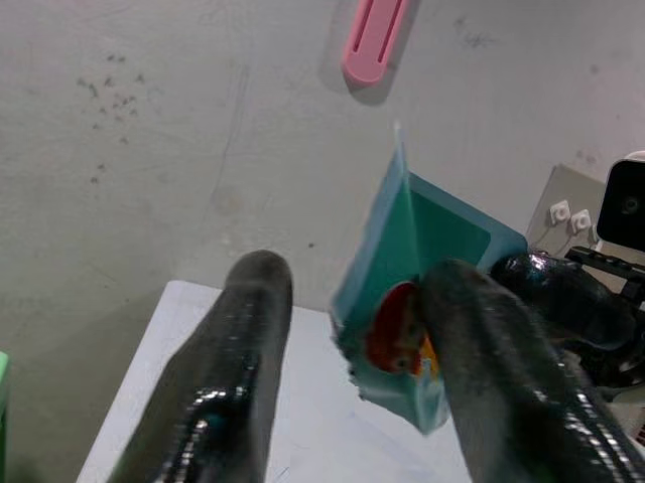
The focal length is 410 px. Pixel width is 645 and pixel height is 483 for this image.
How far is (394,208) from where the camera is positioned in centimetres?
10.2

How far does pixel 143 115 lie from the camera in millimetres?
625

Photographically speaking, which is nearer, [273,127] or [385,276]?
[385,276]

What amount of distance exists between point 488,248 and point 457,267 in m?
0.054

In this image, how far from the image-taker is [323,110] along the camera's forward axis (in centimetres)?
69.4

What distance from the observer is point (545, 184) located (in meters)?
0.849

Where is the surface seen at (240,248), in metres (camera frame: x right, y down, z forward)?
(-0.146, 0.011, 0.711)

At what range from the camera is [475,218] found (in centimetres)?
13.3

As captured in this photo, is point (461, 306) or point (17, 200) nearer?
point (461, 306)

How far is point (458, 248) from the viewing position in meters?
0.133

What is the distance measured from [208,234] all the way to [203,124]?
181 millimetres

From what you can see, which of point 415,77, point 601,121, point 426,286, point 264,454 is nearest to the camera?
point 264,454

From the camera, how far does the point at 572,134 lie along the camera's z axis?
2.787 feet

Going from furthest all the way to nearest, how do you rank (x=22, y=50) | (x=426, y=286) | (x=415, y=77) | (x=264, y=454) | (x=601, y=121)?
(x=601, y=121) → (x=415, y=77) → (x=22, y=50) → (x=426, y=286) → (x=264, y=454)

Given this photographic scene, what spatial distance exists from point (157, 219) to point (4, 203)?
8.36 inches

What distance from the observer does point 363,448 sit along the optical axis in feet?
1.325

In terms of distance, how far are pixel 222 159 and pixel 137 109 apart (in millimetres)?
144

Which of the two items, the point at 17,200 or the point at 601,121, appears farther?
the point at 601,121

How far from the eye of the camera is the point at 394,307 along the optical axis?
103mm

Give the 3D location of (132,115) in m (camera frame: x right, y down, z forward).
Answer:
(-0.292, -0.193, 0.621)

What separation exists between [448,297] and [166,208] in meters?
0.647

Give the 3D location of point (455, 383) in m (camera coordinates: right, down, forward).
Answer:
(0.025, 0.027, 0.077)
